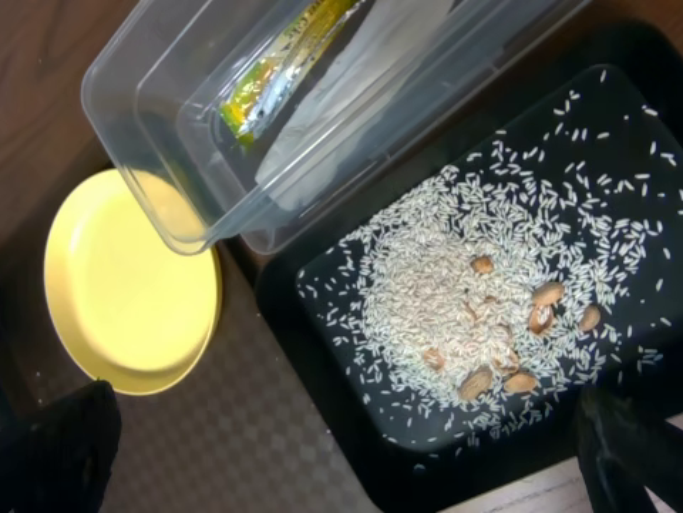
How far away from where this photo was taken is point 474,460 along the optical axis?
0.302m

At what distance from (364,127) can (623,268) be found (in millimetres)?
171

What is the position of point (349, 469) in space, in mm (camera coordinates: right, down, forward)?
(6, 154, 335)

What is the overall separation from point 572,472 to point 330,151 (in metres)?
0.245

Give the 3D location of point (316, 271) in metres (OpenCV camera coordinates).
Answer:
(-0.018, 0.011, 0.335)

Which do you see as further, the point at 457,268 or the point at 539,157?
the point at 457,268

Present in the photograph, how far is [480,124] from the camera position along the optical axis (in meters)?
0.284

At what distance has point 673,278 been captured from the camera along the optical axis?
10.03 inches

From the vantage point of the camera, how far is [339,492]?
34.0 cm

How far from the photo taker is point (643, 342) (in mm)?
262

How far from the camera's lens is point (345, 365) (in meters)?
0.333

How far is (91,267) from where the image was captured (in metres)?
0.411

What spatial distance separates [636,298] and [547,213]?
0.069 metres

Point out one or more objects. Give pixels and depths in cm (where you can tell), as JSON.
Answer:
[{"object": "yellow plate", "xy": [133, 298], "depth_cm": 39.6}, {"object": "rice scraps", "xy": [473, 291], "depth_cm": 29.3}, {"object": "clear tub", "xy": [145, 86]}]

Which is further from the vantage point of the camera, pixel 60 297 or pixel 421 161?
pixel 60 297

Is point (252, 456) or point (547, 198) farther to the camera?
point (252, 456)

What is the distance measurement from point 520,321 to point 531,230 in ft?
0.185

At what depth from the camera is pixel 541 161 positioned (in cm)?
27.5
